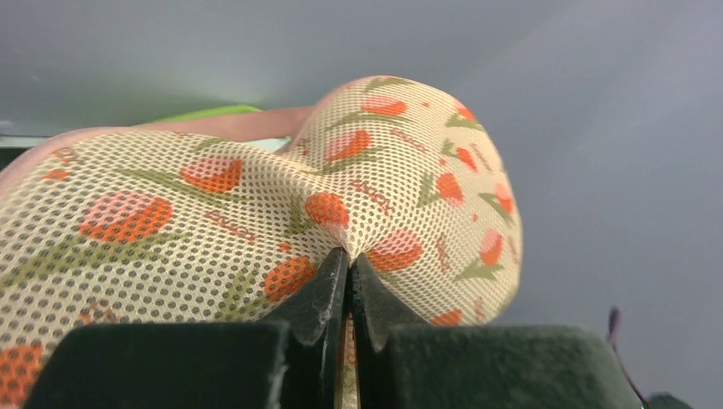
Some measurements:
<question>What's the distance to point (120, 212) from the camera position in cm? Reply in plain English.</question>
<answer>In this image, the depth of point (120, 212) is roughly 12.1 centimeters.</answer>
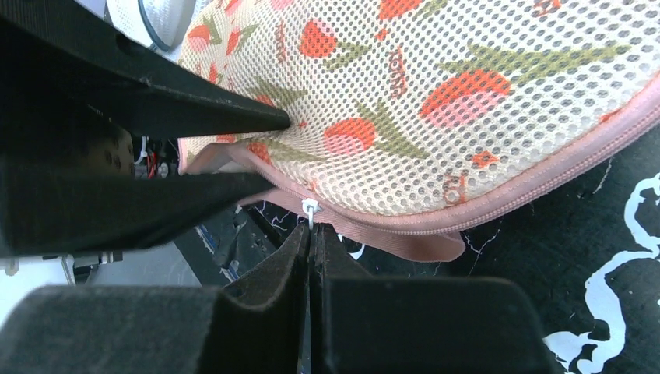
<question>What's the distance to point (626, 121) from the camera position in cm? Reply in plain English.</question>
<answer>In this image, the depth of point (626, 121) is roughly 8.2 centimeters.</answer>
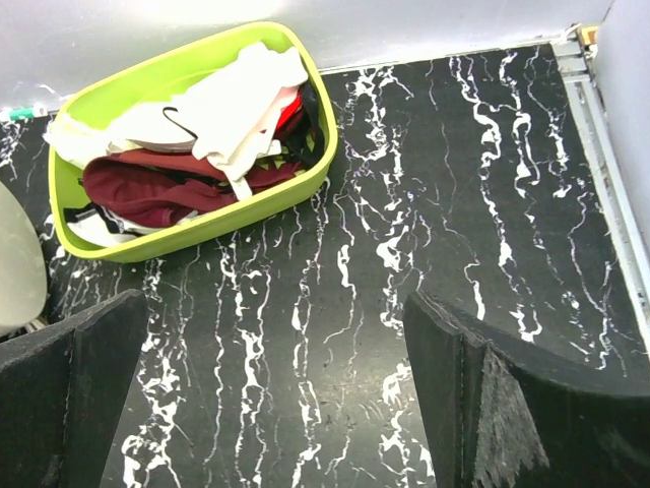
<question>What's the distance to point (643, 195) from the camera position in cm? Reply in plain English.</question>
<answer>In this image, the depth of point (643, 195) is roughly 50.9 centimeters.</answer>
